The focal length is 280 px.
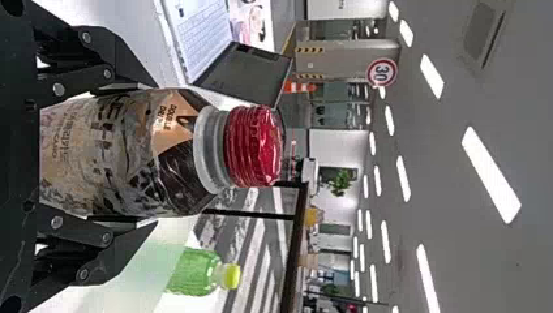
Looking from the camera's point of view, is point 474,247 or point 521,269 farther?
point 474,247

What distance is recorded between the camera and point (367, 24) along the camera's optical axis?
7.035m

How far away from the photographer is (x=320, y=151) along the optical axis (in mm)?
8412

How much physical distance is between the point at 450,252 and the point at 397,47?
4.166 meters

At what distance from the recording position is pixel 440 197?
151.41 inches

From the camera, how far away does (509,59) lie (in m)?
2.567

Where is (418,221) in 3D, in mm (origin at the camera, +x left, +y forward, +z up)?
(-2279, 4544, -1070)

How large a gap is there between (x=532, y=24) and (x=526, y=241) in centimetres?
179.4

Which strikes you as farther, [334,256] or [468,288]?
[334,256]

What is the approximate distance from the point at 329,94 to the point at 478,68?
5.312 metres

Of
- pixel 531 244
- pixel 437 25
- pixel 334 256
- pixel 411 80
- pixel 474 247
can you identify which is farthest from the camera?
pixel 334 256

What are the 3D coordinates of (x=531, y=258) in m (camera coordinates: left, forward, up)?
(-2.033, 2.240, -0.832)

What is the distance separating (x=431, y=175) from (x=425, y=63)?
1790 mm

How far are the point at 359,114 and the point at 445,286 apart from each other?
531.6cm

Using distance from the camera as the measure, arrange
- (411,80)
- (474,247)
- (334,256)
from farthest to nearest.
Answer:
(334,256)
(411,80)
(474,247)

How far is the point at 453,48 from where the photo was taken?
11.818ft

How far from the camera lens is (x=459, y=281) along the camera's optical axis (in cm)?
329.3

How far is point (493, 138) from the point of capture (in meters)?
2.764

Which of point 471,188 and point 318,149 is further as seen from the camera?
point 318,149

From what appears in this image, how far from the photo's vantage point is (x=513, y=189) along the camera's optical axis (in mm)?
2453

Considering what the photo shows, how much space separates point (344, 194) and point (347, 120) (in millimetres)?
2140

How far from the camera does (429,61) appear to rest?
4321 mm

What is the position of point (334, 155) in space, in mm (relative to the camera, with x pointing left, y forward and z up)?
(-1686, 8306, -24)
